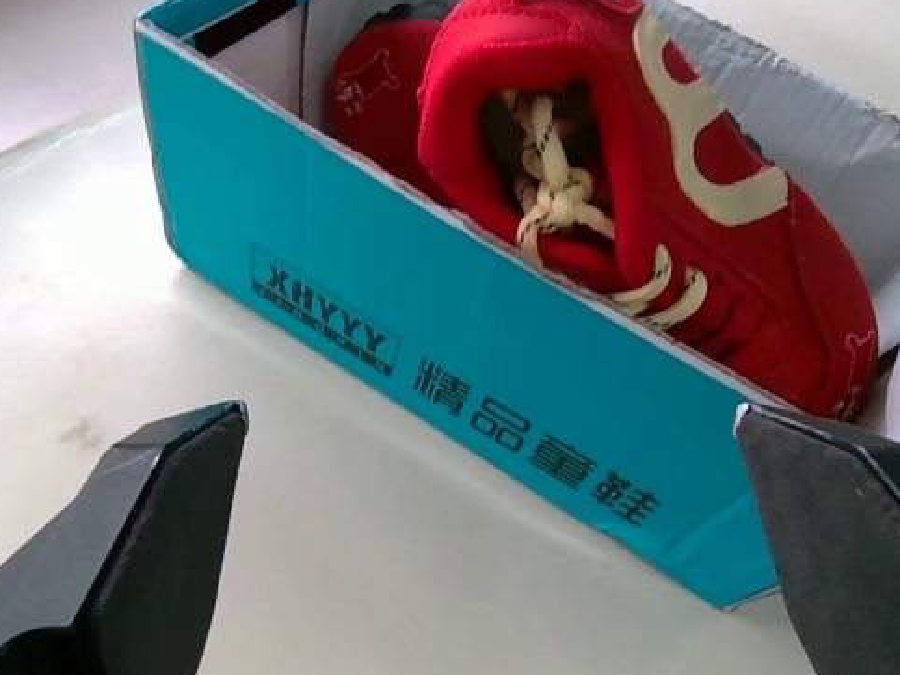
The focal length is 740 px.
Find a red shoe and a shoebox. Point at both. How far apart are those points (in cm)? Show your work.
Red shoe: pixel (733, 264), depth ≈ 17.2 cm
Shoebox: pixel (579, 400), depth ≈ 17.5 cm
Difference across the image ≈ 4.8 cm
Depth difference = 17.5 - 17.2 = 0.3 cm
Total distance = √(difference across the image² + depth difference²) = √(4.8² + 0.3²) = 4.8 cm
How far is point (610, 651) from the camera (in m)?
0.19
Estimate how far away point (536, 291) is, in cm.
16.0
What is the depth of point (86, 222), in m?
0.23
